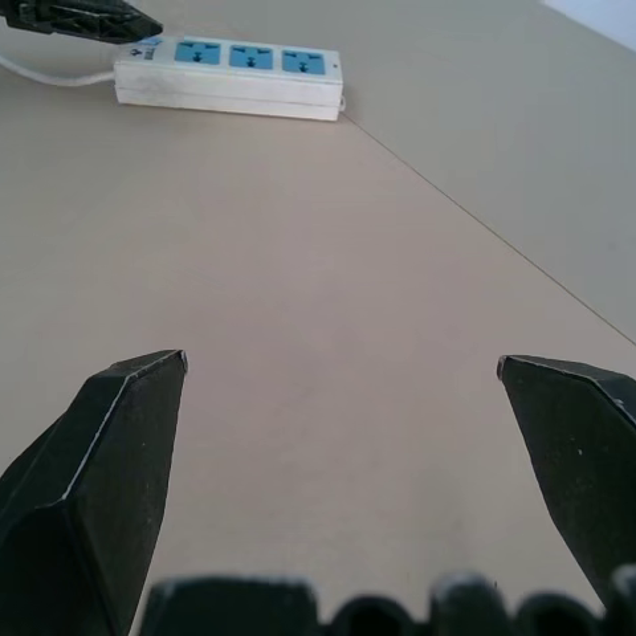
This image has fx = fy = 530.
* **the power strip width (inches):** 2.2
* **camera range to the power strip (inches):** 15.9
* **the power strip length estimate (inches):** 7.0
